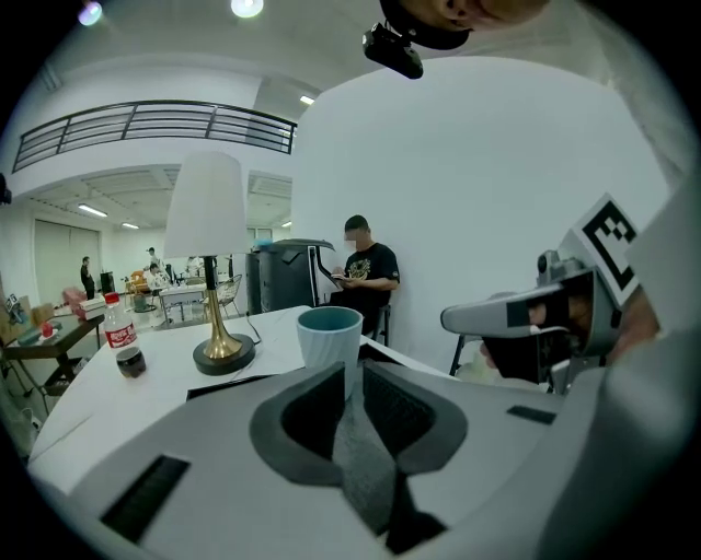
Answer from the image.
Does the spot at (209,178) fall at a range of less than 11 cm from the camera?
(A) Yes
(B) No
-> (B) No
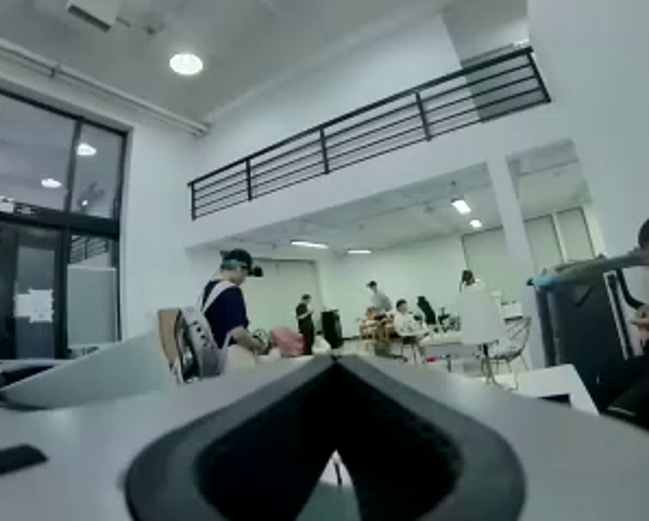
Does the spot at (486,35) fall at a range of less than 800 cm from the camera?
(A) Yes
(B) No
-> (A) Yes
